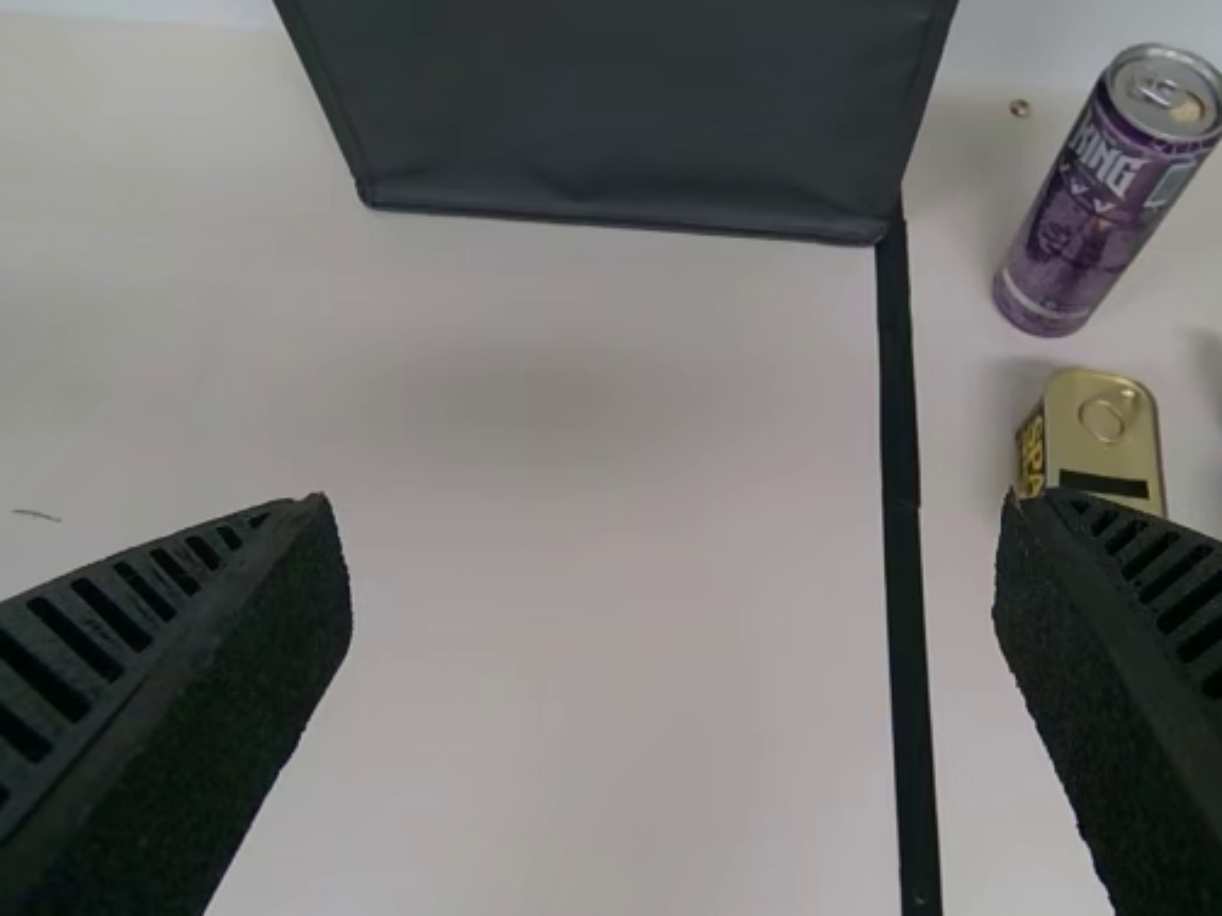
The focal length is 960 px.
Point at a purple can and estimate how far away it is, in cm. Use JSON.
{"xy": [1157, 117], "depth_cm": 39.2}
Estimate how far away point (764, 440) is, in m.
0.484
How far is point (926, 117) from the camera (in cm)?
58.8
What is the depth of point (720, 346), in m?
0.505
